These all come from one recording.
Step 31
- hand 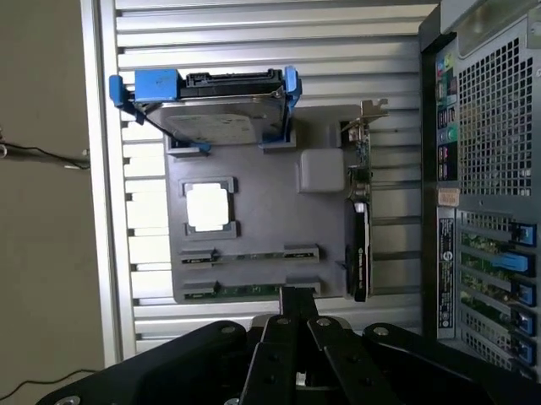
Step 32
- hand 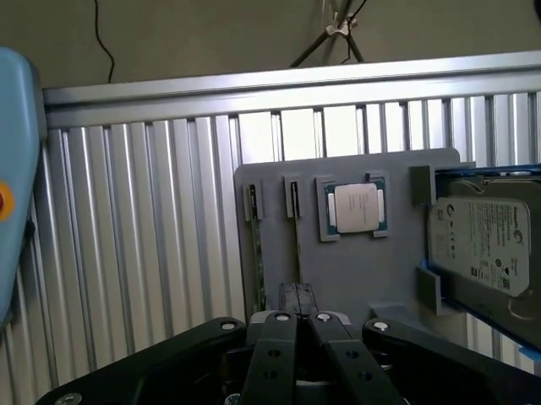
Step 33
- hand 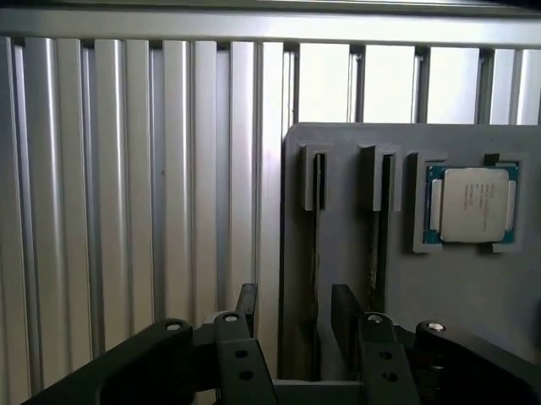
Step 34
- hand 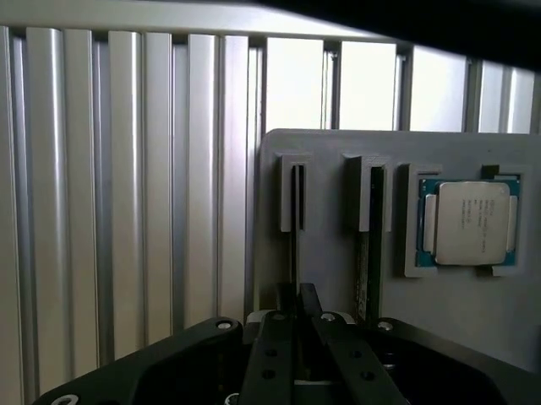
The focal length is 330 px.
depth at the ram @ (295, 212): 14.8 centimetres
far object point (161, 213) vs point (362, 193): Point (161, 213)
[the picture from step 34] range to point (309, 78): 17.6 centimetres
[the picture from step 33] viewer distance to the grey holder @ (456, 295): 20.5 centimetres
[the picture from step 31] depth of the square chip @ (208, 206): 34.5 centimetres
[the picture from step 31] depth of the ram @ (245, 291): 35.4 centimetres
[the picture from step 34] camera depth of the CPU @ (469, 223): 16.3 centimetres
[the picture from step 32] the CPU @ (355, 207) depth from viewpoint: 29.3 centimetres
